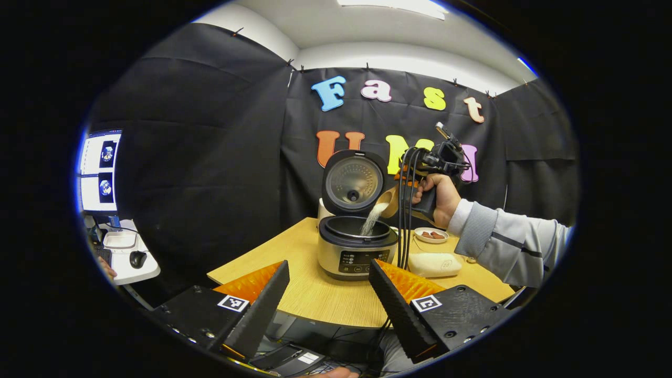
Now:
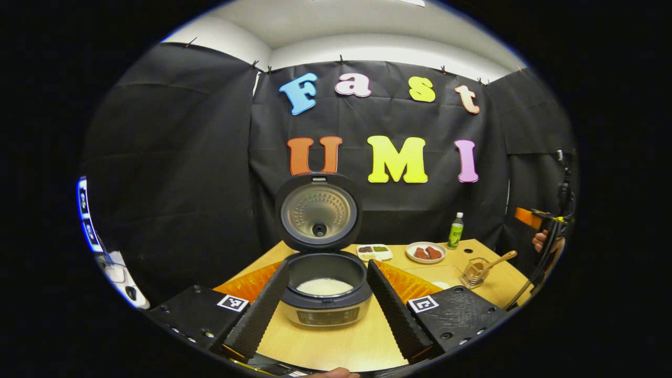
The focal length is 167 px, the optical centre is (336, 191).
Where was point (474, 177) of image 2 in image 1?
[475, 178]
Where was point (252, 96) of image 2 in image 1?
[286, 90]
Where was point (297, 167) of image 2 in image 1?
[323, 156]
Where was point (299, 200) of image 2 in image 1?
[341, 170]
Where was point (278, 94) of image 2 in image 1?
[310, 91]
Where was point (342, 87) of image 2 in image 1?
[367, 92]
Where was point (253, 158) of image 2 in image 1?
[284, 144]
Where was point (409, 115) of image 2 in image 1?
[422, 120]
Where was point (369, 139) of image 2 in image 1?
[387, 138]
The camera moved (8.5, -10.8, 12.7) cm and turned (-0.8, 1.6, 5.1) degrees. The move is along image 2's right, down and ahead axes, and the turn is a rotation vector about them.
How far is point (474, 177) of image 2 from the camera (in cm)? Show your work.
In image 1: (475, 178)
Lens distortion: too large to triangulate
Estimated depth ≈ 73.1 cm
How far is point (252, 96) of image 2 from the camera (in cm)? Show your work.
In image 1: (286, 90)
Lens distortion: too large to triangulate
Estimated depth ≈ 79.5 cm
